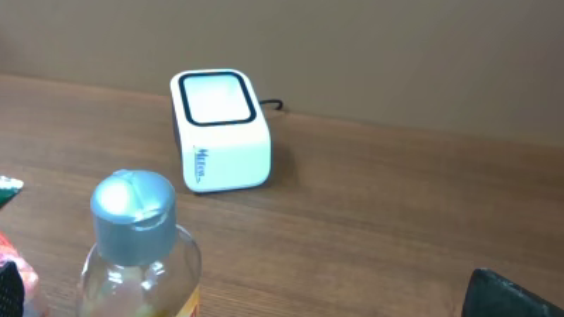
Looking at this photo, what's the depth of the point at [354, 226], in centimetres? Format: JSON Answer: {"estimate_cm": 43.2}
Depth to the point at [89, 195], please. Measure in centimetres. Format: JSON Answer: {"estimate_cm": 43.6}
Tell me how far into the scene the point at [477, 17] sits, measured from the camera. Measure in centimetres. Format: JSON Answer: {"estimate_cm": 54.5}
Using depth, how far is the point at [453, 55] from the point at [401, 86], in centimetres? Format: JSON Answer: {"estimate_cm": 7.2}
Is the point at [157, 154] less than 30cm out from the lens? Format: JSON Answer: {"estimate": false}
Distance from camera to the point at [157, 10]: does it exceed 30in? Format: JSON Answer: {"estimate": false}
